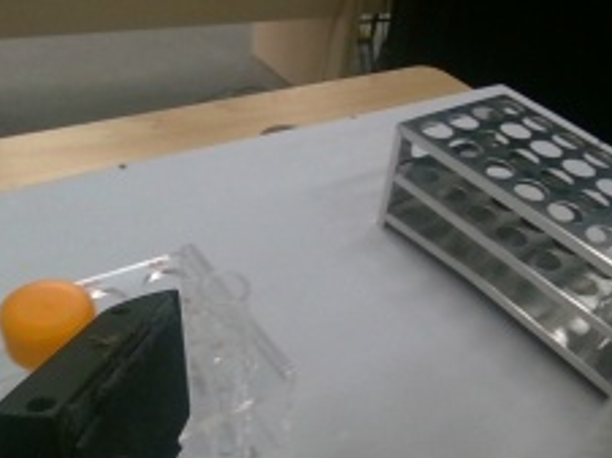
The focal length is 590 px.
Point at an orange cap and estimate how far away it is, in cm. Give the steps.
Position in the image: (44, 313)
Edges: (5, 345), (76, 286)
Size in pixels = √((76 - 5)² + (345 - 286)²) = 92 px
True size ≈ 2.0 cm
Depth = focal length × true size / size in pixels = 590 × 2.0 / 92 = 12.8 cm
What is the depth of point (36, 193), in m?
0.361
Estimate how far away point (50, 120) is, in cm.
170.7
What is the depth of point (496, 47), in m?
1.241
